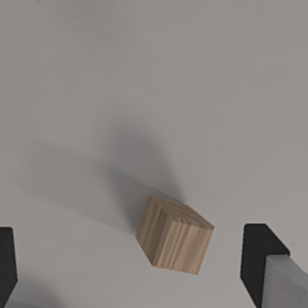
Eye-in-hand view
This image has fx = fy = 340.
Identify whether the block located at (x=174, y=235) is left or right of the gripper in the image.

right

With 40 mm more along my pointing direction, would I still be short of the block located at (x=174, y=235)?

no

